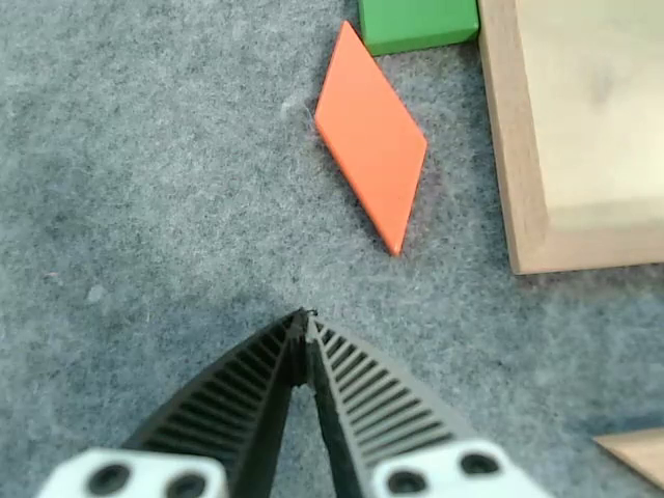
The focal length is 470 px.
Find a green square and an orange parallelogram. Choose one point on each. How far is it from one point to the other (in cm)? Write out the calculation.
Green square: at (415, 21), depth ≈ 14.2 cm
Orange parallelogram: at (372, 150), depth ≈ 13.5 cm
Difference across the image ≈ 4.3 cm
Depth difference = 14.2 - 13.5 = 0.7 cm
Straight-line distance = √(difference across the image² + depth difference²) = √(4.3² + 0.7²) = 4.4 cm
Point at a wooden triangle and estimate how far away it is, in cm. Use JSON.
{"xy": [638, 451], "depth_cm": 11.4}
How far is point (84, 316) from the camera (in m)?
0.151
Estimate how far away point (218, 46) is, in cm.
16.0
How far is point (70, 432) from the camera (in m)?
0.146
